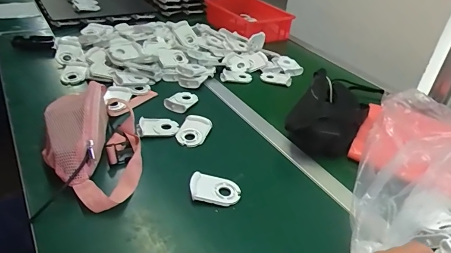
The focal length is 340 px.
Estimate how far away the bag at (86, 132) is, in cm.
63.8
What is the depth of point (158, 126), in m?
0.702
